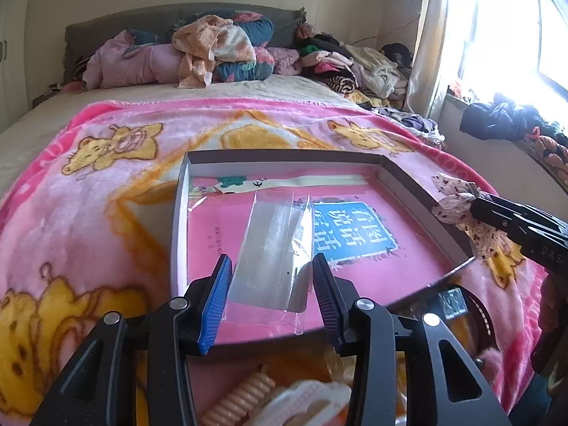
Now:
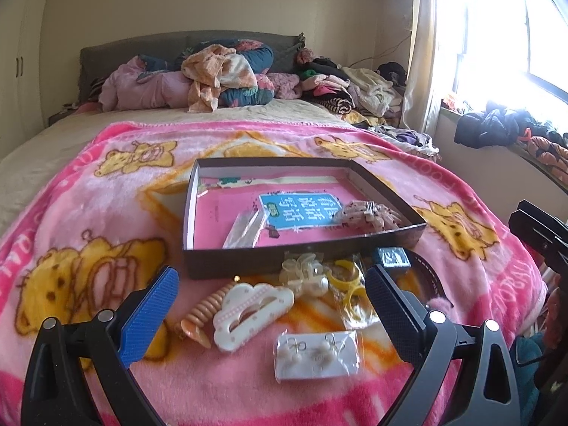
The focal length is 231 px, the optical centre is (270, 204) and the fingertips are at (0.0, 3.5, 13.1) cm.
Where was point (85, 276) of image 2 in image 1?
[46, 352]
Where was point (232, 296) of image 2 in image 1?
[267, 412]
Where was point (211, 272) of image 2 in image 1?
[221, 353]
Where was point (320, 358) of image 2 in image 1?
out of view
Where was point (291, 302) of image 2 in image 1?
[347, 401]
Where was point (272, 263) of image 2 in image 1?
[310, 337]
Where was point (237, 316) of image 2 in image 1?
out of view
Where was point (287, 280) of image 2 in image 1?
[342, 368]
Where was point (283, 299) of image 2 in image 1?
[339, 402]
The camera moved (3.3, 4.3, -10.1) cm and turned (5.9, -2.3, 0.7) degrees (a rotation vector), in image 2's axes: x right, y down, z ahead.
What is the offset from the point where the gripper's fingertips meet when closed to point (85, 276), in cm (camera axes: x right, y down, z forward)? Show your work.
In image 1: (46, 352)
Lens distortion: too large to triangulate
Depth ≈ 17.4 cm
Right of the camera ≈ -19.2 cm
Down from the camera ≈ 7.4 cm
From the fingertips = (right, down, depth) - fingertips = (-19.2, 7.4, 17.4) - (0.0, 3.5, 13.1) = (-19.2, 3.9, 4.3) cm
Between the fingers? no
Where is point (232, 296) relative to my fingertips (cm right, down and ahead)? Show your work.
In image 1: (267, 412)
Lens distortion: too large to triangulate
Depth ≈ 17.2 cm
Right of the camera ≈ -3.0 cm
Down from the camera ≈ 7.3 cm
From the fingertips = (right, down, depth) - fingertips = (-3.0, 7.3, 17.2) - (0.0, 3.5, 13.1) = (-3.0, 3.8, 4.1) cm
Between the fingers? no
